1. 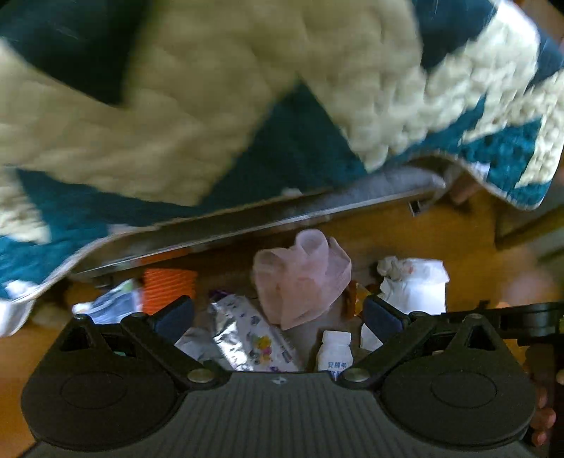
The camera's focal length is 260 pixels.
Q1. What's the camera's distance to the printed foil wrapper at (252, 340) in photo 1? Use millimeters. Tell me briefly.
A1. Roughly 310 mm from the viewpoint.

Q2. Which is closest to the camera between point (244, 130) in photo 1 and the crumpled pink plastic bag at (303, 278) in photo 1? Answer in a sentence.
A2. Point (244, 130) in photo 1 is the nearer one.

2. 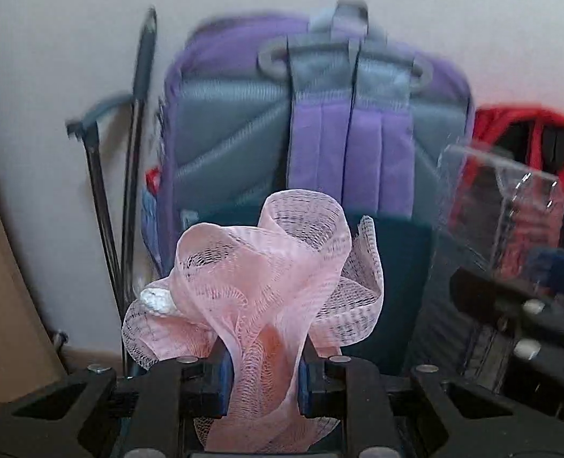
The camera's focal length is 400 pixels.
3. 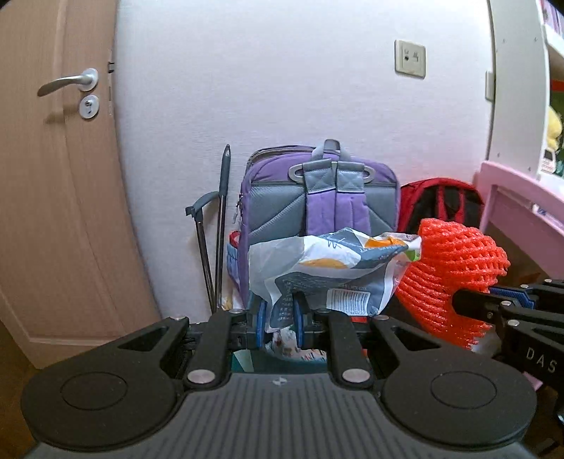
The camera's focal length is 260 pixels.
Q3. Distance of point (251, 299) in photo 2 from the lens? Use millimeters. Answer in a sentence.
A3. The depth is 129 mm.

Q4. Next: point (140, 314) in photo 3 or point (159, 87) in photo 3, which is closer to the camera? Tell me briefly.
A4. Point (159, 87) in photo 3, by the look of it.

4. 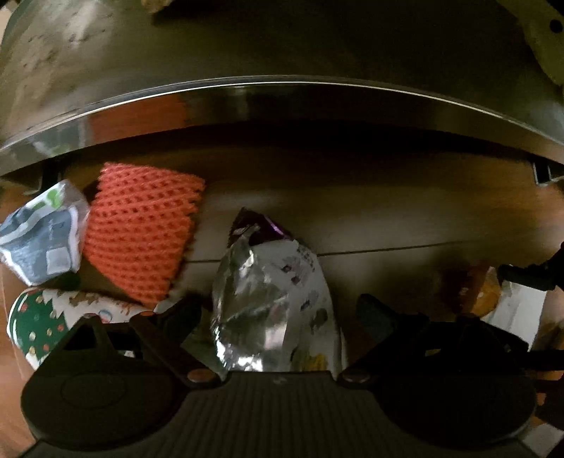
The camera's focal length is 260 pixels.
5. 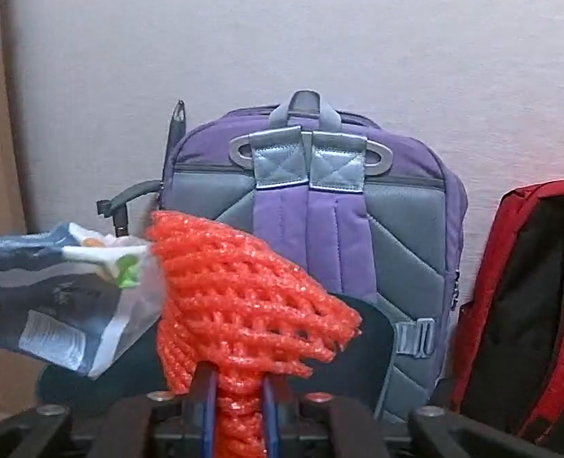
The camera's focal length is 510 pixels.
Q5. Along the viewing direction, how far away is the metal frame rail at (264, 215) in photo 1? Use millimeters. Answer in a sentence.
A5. The metal frame rail at (264, 215) in photo 1 sits about 304 mm away.

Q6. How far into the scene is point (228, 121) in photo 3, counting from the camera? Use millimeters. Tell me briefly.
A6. Maybe 563 mm.

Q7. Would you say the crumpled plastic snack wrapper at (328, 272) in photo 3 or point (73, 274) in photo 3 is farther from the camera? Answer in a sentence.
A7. My answer is point (73, 274) in photo 3.

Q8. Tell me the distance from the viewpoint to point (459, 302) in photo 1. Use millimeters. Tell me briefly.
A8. 401 mm from the camera.

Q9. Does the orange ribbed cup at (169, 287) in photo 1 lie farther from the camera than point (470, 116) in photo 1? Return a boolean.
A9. True

